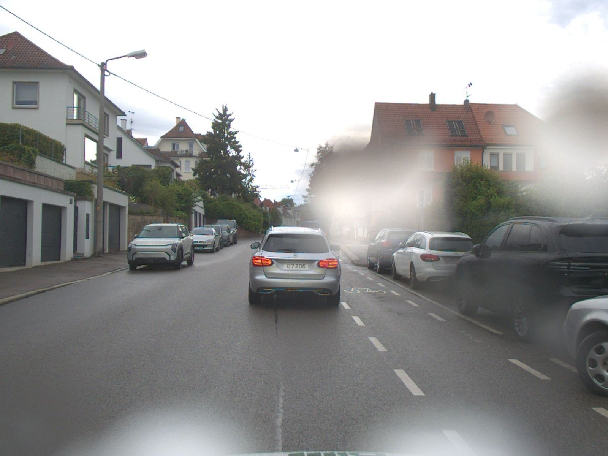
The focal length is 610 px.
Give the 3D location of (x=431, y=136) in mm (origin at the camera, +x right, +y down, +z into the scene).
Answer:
(11779, -8072, 56478)

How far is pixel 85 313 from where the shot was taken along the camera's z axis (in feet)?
36.3

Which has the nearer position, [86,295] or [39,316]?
[39,316]

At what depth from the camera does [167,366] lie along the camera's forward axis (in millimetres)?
6887

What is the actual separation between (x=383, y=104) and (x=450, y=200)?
117 feet

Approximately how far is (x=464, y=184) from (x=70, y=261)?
617 inches

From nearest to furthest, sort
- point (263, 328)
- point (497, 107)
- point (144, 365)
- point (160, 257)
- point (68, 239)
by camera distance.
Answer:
1. point (144, 365)
2. point (263, 328)
3. point (160, 257)
4. point (68, 239)
5. point (497, 107)

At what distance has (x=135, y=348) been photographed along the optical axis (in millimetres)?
7730

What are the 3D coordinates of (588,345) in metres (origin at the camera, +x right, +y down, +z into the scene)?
(2.67, 1.05, 5.76)

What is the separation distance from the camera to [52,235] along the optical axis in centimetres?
2261

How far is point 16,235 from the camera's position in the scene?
19.5 m

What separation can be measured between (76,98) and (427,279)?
3493cm

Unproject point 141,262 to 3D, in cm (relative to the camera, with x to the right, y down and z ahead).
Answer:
(-568, 113, 2140)

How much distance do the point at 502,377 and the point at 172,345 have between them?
4088 mm

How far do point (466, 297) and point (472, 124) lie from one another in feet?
163

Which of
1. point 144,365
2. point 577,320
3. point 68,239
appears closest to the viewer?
point 577,320

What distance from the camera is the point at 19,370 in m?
6.77

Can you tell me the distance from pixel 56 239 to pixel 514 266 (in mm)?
18604

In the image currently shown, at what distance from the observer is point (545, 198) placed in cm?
1694

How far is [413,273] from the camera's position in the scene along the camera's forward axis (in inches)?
622

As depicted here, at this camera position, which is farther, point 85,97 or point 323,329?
point 85,97

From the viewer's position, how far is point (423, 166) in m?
55.2

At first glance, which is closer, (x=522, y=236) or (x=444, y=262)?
(x=522, y=236)
